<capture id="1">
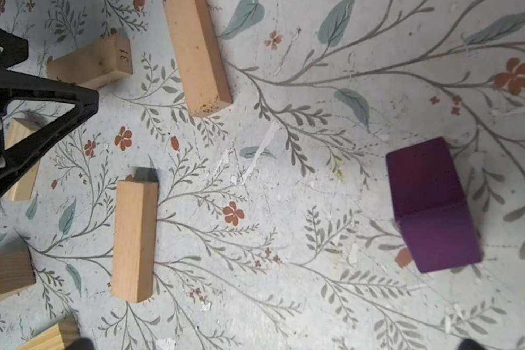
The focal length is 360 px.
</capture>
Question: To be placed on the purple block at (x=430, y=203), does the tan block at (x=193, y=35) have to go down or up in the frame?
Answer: Down

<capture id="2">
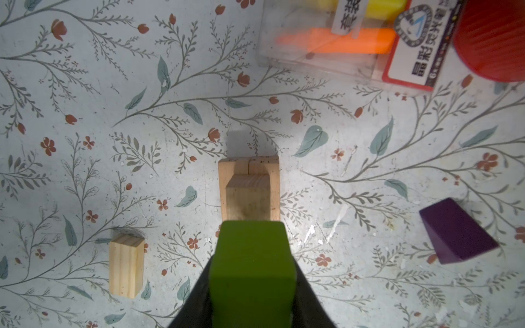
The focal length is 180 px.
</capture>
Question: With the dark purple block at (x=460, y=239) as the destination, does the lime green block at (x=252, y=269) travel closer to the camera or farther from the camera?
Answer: Farther

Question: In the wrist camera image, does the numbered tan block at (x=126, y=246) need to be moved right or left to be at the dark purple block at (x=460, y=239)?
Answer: Right

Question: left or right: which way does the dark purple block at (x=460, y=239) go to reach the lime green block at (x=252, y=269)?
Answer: Left

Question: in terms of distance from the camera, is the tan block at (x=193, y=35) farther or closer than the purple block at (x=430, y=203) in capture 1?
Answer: Farther

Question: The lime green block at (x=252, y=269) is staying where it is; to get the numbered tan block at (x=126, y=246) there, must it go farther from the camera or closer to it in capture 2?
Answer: Closer

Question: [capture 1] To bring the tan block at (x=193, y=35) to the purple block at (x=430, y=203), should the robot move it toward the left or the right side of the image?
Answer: Right

